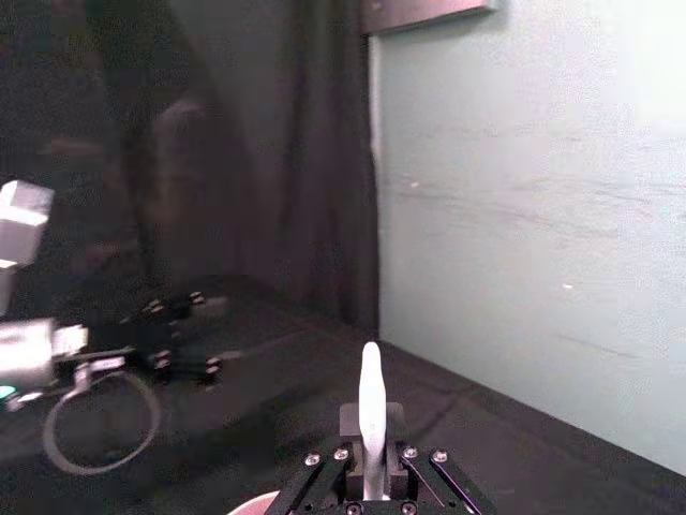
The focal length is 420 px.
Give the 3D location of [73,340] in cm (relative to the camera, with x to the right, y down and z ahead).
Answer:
(-23.2, 7.1, 36.1)

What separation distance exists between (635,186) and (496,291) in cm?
28.5

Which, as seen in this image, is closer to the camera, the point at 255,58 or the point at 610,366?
the point at 610,366

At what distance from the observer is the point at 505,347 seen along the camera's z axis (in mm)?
806

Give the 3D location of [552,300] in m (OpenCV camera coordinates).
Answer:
(0.361, 0.074, 0.721)

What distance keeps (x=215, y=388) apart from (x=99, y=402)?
130mm

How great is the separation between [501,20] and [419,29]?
159 millimetres

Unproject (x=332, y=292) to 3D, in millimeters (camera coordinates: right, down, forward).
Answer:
(-23, 80, 984)

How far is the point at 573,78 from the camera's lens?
2.045 ft

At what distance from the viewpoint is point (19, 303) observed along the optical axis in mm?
705

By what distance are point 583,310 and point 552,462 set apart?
0.376m

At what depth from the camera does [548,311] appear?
2.396 feet

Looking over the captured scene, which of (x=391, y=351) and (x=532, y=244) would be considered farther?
(x=532, y=244)

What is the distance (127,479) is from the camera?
38.2cm

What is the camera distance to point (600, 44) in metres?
0.590

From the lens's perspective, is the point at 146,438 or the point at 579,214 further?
the point at 579,214

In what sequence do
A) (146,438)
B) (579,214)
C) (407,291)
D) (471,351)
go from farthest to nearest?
(407,291), (471,351), (579,214), (146,438)

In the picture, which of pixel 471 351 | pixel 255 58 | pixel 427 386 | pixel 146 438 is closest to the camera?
pixel 146 438

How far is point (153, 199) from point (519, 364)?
0.752 m

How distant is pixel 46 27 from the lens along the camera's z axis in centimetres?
62.0

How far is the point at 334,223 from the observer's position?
0.940 metres

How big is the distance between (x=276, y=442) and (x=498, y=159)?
58.2 cm

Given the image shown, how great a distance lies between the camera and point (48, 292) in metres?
0.724
